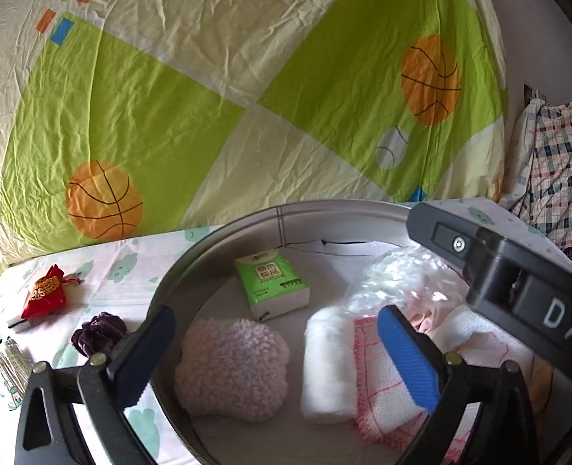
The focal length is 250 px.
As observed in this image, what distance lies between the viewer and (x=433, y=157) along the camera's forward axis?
35.9 centimetres

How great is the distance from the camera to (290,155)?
0.341 m

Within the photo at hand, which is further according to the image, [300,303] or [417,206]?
[300,303]

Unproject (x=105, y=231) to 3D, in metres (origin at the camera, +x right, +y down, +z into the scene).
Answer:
(-0.303, -0.004, 0.330)

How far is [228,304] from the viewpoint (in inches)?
8.68

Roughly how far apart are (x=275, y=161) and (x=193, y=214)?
0.150m

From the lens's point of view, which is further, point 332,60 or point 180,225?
point 180,225

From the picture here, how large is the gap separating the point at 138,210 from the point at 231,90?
22.6 cm

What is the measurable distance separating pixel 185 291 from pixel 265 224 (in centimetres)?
11.3

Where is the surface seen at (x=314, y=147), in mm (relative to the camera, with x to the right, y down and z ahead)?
(42, -125, 341)

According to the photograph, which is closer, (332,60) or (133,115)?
(133,115)

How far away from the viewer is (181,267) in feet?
0.605

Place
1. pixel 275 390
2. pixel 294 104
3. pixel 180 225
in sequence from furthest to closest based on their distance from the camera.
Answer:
1. pixel 180 225
2. pixel 294 104
3. pixel 275 390

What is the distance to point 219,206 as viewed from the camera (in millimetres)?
365

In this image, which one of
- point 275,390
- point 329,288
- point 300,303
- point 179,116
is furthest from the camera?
point 179,116

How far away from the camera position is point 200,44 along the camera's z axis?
0.216 meters

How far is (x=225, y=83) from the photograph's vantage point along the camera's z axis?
25.3 centimetres

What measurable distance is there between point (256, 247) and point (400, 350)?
0.199 m

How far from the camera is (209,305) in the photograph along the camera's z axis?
0.218 metres

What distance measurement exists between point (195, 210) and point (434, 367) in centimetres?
36.2

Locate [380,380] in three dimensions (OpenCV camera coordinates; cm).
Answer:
(6.0, 9.2, 12.3)

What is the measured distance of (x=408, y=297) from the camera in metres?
0.143

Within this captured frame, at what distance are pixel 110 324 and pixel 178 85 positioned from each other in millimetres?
278
